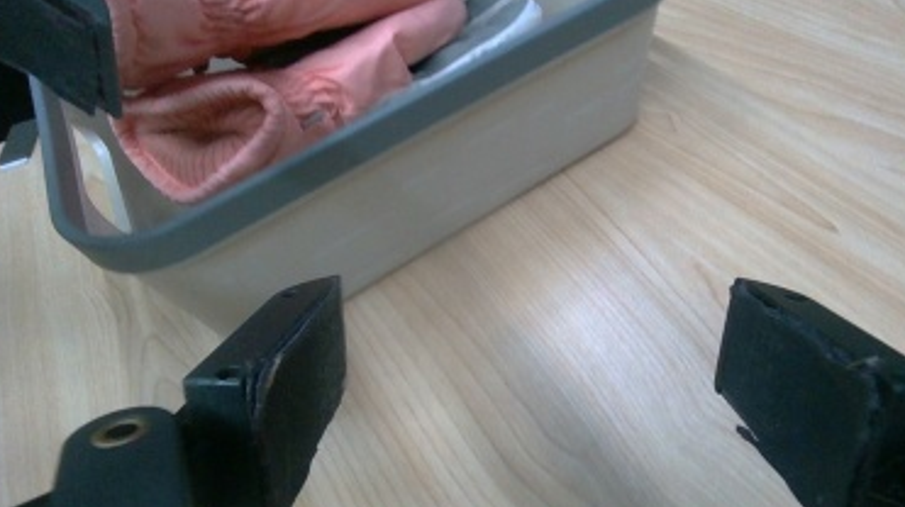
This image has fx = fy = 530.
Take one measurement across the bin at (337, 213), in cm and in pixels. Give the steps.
Physical size ≈ 25.4 cm
Opposite edges: (51, 220), (633, 121)
Size in the image = √((633 − 51)² + (220 − 121)²) = 590 px
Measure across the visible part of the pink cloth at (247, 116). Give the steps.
Physical size ≈ 15.0 cm
Opposite edges: (134, 160), (449, 39)
Size in the image = √((449 − 134)² + (160 − 39)²) = 337 px
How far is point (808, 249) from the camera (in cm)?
22.8
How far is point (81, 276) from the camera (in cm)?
29.0
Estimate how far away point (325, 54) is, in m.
0.230
